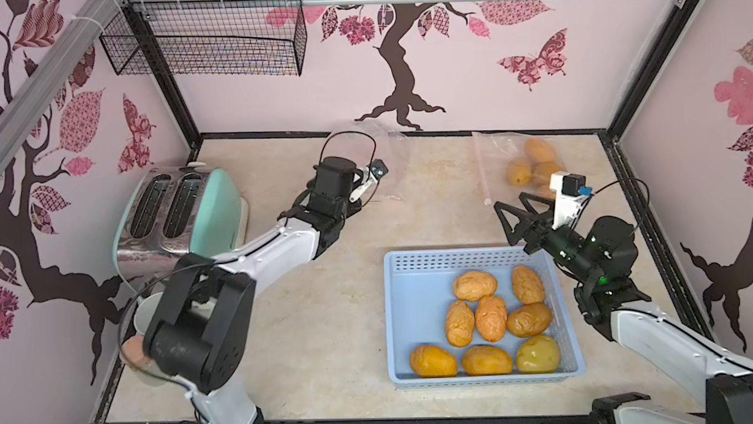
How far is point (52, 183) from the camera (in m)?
0.750
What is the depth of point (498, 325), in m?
0.845
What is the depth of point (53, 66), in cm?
71.7
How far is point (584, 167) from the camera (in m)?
1.172
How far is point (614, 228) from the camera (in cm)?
65.3
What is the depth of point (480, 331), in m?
0.852
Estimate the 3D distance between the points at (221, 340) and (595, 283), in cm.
52.5
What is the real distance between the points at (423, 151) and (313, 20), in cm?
43.4
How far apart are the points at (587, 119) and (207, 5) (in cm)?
101.7
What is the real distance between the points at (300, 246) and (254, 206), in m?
0.499
